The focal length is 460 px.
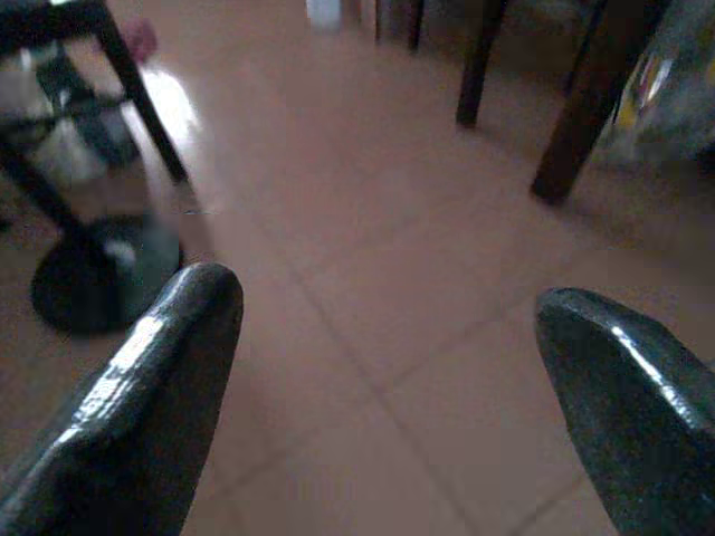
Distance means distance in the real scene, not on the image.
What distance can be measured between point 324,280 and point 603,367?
2.673 ft

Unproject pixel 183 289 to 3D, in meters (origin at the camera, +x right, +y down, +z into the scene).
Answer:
(-0.032, 0.004, 0.083)

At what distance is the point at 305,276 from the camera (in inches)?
35.02

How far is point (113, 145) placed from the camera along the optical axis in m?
1.045

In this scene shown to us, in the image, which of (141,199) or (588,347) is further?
(141,199)

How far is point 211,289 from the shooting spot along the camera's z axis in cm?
8.5

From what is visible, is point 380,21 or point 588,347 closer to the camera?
point 588,347

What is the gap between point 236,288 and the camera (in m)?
0.098

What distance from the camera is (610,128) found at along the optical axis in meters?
1.031

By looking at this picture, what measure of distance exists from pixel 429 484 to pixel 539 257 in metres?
0.463

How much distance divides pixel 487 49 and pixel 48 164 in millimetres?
988

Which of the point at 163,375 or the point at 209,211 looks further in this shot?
the point at 209,211

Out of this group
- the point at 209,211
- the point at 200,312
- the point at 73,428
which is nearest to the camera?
the point at 73,428

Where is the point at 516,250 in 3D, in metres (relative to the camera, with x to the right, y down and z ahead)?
(0.307, -0.029, 0.894)

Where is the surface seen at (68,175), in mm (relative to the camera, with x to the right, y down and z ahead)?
(-655, -202, 1031)

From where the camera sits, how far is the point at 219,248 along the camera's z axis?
93.1cm

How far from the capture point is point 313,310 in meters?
0.854

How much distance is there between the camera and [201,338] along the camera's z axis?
0.075 meters

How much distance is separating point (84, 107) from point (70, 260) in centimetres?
29.3

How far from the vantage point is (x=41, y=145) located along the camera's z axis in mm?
960

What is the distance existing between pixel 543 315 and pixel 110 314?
35.37 inches

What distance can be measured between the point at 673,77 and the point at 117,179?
1.221 m

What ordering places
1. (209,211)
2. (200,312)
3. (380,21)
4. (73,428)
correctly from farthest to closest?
(380,21) → (209,211) → (200,312) → (73,428)
